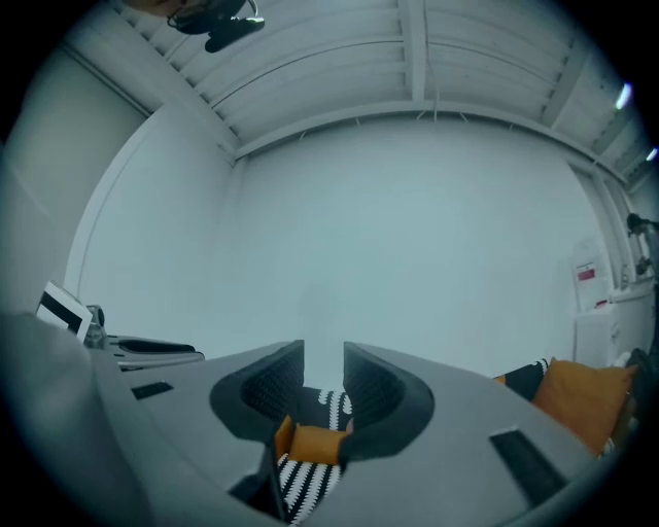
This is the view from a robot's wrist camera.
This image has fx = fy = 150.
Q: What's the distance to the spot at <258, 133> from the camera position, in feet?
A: 4.3
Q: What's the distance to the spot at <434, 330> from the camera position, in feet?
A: 2.2
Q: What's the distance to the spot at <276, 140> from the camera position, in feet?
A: 4.3
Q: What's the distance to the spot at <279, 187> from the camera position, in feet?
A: 4.0
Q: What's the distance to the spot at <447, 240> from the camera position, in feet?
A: 2.5
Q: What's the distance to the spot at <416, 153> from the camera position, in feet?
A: 3.2
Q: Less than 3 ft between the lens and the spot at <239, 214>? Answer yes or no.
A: No
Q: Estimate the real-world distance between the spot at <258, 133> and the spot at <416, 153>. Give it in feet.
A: 5.3
